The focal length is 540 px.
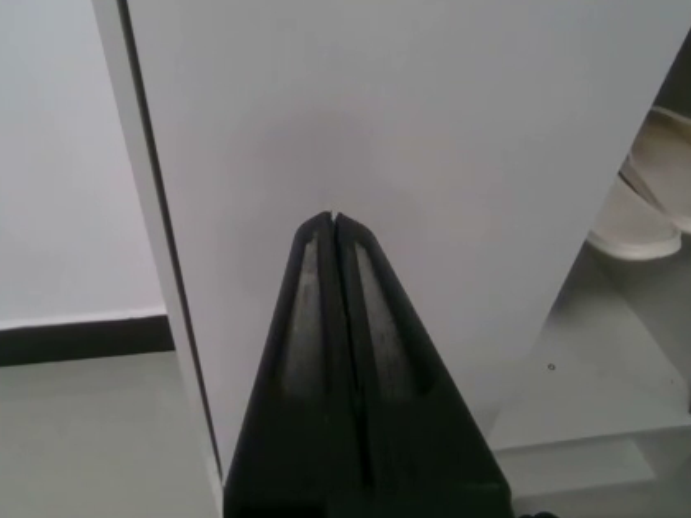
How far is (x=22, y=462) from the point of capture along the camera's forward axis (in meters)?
0.613

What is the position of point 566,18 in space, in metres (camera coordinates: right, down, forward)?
(0.091, -0.100, 0.235)

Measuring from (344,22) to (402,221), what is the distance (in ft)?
0.349

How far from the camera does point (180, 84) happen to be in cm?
19.3

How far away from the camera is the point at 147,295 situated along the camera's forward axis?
66.7 cm

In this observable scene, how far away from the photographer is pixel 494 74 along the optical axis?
24.2 cm

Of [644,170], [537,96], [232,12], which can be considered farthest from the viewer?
[644,170]

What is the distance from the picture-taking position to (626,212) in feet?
1.421

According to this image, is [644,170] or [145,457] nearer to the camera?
[644,170]

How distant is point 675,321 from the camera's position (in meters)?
0.602

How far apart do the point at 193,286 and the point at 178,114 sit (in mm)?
101

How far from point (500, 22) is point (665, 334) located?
1.672ft

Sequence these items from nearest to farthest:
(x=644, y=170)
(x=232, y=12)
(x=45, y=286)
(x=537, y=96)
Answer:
(x=232, y=12), (x=537, y=96), (x=644, y=170), (x=45, y=286)

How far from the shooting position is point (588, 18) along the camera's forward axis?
0.775 ft

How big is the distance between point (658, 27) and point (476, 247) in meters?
0.128

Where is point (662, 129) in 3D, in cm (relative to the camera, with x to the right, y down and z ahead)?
(27.2, -11.3, 49.8)

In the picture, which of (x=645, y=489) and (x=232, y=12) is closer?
(x=232, y=12)

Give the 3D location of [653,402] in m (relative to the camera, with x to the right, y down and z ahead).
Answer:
(0.309, 0.144, 0.582)

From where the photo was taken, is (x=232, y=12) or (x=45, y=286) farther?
(x=45, y=286)

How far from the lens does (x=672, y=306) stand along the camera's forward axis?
605 mm

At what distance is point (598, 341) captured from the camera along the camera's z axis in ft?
2.062

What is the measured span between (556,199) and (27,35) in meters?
0.439

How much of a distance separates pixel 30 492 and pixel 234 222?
548mm
